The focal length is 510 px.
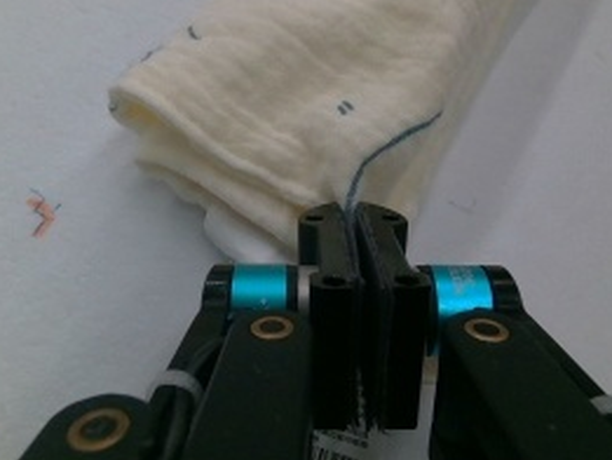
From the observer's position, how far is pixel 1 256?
112mm

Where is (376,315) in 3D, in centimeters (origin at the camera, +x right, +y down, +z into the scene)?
(1.1, 1.3, 7.9)

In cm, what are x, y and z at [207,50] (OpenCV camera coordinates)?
(-2.0, -3.6, 10.0)

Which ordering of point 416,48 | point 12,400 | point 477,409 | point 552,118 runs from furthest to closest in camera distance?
point 552,118 → point 416,48 → point 12,400 → point 477,409

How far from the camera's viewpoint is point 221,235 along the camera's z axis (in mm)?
98

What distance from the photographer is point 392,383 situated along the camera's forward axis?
78 mm

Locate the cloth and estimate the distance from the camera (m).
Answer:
[317, 92], 0.108 m

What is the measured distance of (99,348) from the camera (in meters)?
0.103

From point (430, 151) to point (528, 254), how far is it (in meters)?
0.034

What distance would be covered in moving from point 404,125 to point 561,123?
0.207 feet

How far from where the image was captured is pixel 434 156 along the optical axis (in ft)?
0.429

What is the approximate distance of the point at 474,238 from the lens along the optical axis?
4.83 inches

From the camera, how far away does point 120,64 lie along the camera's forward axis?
14.3 centimetres

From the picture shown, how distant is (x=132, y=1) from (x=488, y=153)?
0.117 m

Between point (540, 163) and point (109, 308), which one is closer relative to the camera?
point (109, 308)

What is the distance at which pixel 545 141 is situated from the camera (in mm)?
139

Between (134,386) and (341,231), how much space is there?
0.169 ft

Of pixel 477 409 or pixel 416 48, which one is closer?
pixel 477 409
